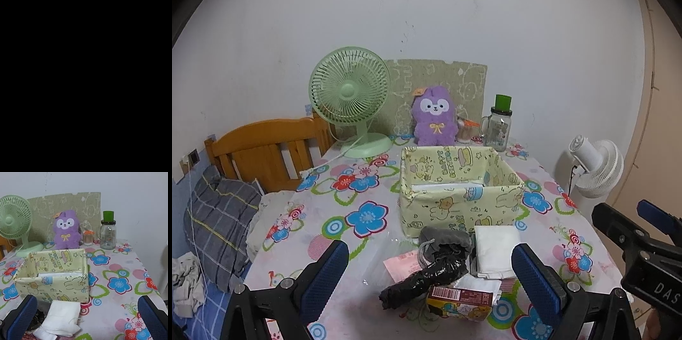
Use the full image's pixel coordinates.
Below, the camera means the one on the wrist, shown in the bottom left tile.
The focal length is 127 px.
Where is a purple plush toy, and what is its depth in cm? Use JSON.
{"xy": [66, 231], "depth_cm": 60.9}
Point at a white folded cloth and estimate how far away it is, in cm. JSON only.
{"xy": [62, 318], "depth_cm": 24.3}
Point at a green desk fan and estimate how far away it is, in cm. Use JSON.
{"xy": [13, 222], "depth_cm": 47.4}
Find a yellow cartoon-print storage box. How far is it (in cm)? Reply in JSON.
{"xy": [55, 286], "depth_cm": 29.7}
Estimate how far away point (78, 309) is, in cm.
27.1
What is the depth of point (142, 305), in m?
0.100
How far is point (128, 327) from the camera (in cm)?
26.3
